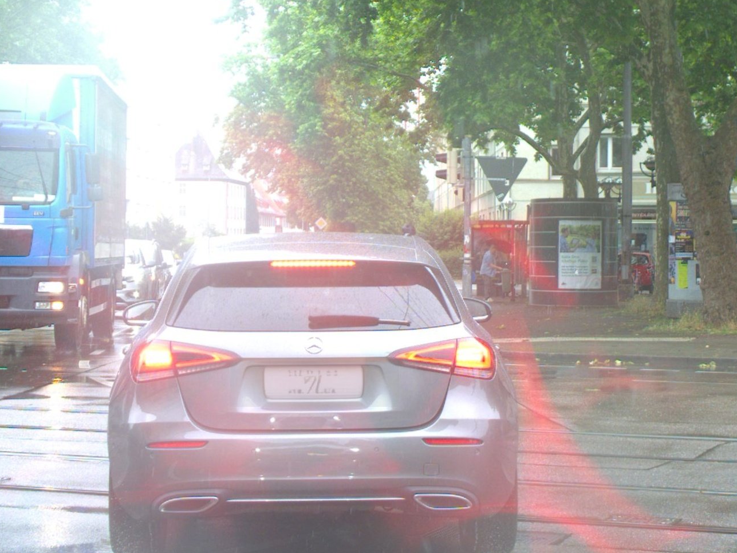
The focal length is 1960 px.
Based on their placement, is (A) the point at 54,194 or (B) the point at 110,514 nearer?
(B) the point at 110,514

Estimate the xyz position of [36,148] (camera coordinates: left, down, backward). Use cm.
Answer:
(421, -161, -2483)

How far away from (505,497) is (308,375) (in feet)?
3.05

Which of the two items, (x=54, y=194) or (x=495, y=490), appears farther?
(x=54, y=194)

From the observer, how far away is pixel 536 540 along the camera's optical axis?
7817 mm

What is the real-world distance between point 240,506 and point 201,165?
1.37 meters

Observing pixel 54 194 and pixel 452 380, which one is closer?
pixel 452 380

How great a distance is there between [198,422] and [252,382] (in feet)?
0.89

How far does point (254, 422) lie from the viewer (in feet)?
25.9

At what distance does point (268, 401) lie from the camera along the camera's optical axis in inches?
311

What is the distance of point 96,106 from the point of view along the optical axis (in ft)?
88.8

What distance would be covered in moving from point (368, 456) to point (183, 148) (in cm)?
142

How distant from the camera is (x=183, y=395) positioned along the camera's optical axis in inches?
310

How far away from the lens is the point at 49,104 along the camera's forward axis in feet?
85.6

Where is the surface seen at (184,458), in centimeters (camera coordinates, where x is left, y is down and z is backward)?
(74, 72, -786)

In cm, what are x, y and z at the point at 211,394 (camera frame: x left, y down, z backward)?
(63, 47, -788)

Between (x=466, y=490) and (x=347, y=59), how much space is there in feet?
163

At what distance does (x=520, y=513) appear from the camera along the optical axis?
25.6 feet

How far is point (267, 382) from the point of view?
7.93 metres

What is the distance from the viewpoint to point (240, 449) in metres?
7.86

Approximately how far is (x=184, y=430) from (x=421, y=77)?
5146 centimetres
